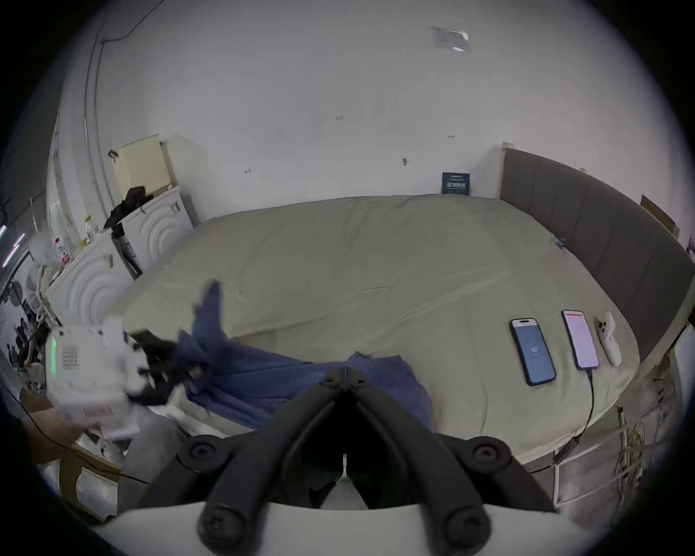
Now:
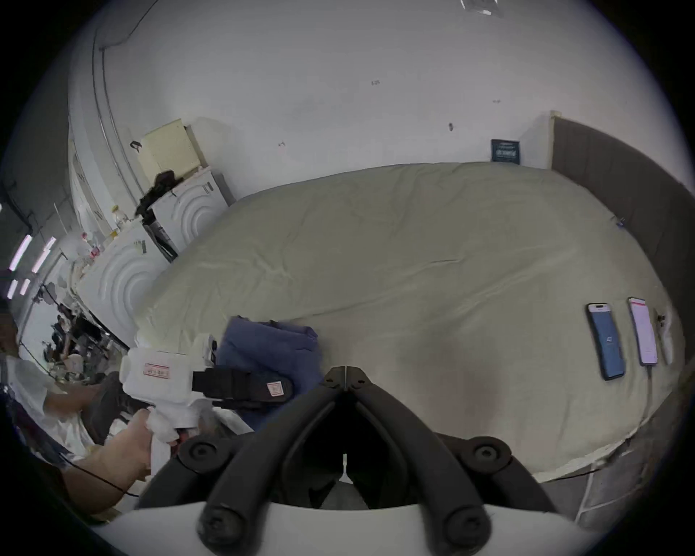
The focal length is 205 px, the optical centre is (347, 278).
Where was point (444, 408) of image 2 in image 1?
hidden
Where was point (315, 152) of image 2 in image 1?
[277, 181]
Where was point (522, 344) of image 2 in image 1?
[443, 356]
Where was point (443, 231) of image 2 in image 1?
[380, 261]
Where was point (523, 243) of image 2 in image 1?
[454, 269]
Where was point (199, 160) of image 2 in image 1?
[170, 179]
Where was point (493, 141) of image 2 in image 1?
[444, 174]
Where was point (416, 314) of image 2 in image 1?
[347, 332]
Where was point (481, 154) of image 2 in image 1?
[432, 186]
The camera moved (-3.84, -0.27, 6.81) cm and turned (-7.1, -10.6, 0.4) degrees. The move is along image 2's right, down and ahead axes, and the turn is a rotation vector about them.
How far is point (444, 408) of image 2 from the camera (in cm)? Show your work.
Match in image 1: hidden, so can't triangulate
Depth ≈ 20.9 cm
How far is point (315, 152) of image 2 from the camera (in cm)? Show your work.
Match in image 1: (277, 181)
Lens distortion: too large to triangulate
Depth ≈ 107.4 cm
